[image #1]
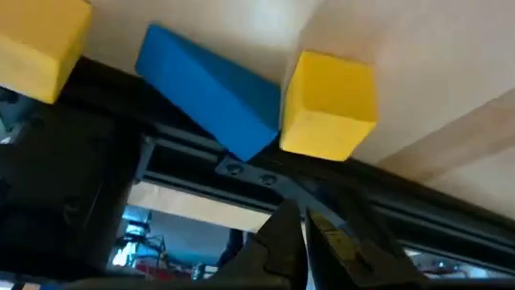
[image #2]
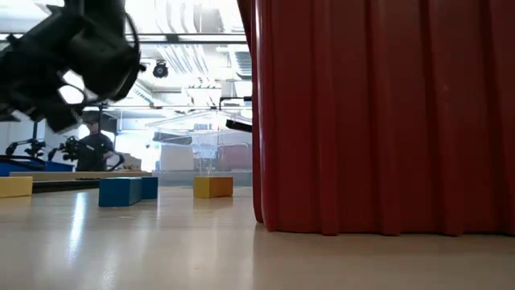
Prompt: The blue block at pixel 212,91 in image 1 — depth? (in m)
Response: 0.128

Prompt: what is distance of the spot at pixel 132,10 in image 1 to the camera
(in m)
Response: 0.118

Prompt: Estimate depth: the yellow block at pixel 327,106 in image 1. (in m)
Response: 0.114

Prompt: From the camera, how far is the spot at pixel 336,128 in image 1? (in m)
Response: 0.118

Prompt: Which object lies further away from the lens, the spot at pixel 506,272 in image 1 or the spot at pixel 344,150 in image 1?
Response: spot at pixel 506,272 in image 1

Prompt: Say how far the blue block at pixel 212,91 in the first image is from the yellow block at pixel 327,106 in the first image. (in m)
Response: 0.047

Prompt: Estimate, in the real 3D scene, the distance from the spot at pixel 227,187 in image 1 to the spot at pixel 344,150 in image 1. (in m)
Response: 0.085

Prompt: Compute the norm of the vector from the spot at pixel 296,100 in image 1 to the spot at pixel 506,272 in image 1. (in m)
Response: 0.278

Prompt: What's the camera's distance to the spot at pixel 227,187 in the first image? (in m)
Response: 0.190

